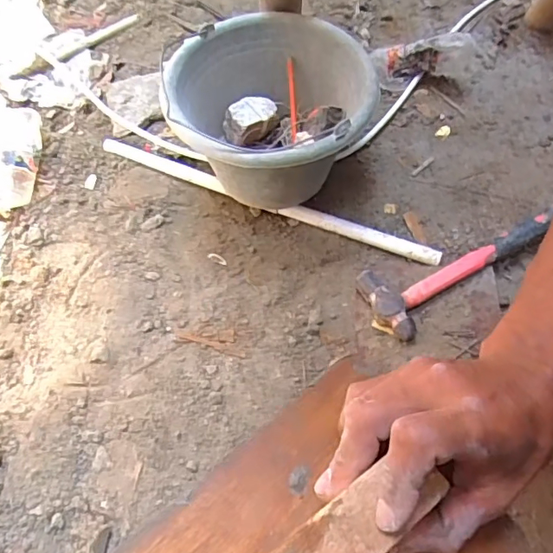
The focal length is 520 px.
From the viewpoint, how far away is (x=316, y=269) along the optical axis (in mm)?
696

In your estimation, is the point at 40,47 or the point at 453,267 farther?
the point at 40,47

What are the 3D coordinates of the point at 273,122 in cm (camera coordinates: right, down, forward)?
(-0.5, -21.8, 71.8)

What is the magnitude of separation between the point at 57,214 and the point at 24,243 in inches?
2.45

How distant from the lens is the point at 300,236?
71.4 cm

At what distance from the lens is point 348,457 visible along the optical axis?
0.922 ft

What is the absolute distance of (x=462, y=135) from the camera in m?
0.76

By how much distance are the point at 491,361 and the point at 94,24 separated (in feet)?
2.96

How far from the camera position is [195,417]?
625 millimetres

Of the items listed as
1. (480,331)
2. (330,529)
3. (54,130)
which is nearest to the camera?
(330,529)

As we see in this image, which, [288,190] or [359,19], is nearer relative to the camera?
[288,190]

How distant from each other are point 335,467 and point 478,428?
0.250 ft

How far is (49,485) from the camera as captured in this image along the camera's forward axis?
59.7 centimetres

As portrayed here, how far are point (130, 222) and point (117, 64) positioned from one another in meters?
0.32

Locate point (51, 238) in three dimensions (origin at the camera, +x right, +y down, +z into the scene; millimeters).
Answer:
(-328, -57, 750)

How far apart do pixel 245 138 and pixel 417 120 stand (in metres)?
0.27

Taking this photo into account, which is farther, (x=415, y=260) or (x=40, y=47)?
(x=40, y=47)

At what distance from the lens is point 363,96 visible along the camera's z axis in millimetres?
598

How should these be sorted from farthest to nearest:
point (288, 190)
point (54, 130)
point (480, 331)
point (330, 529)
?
point (54, 130)
point (288, 190)
point (480, 331)
point (330, 529)

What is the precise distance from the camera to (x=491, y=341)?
1.171 ft

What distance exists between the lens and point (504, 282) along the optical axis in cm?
65.6

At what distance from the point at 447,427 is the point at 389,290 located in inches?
15.99

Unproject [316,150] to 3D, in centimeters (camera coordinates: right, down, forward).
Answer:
(4.3, -13.8, 55.7)
